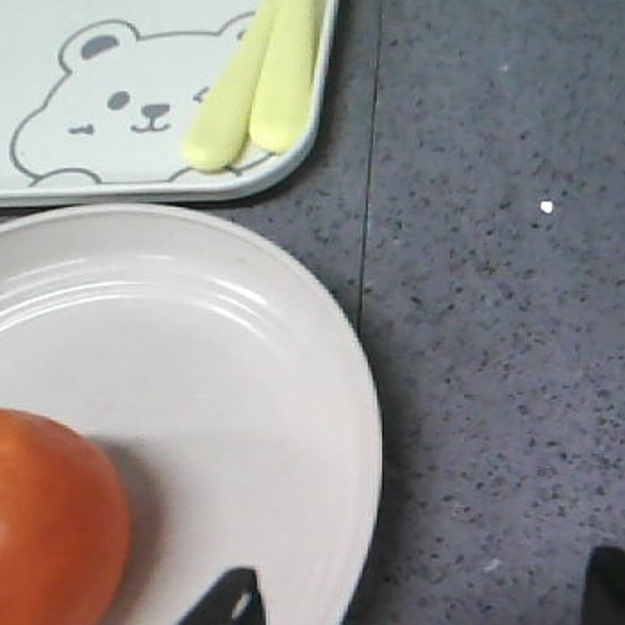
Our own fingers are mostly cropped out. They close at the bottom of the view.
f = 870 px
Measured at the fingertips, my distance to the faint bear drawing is 12 in.
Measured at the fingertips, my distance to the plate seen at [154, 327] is 8 in.
